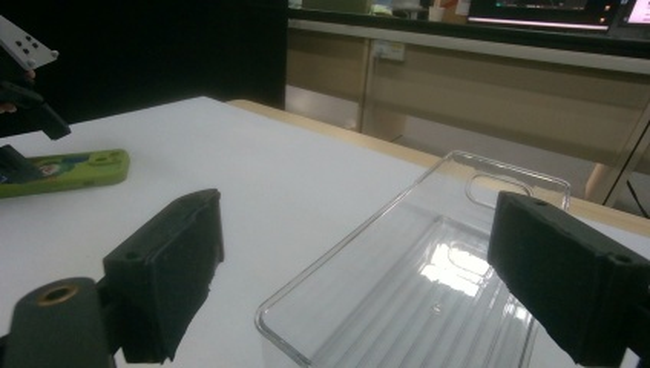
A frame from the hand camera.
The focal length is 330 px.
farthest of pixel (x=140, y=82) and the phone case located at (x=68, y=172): Pixel (x=140, y=82).
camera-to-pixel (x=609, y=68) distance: 119 cm.
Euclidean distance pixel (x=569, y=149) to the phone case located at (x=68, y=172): 167 cm.
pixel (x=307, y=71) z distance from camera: 201 cm.
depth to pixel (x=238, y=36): 142 cm.
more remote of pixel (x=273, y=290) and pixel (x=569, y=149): Pixel (x=569, y=149).
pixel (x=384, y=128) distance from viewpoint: 208 cm.
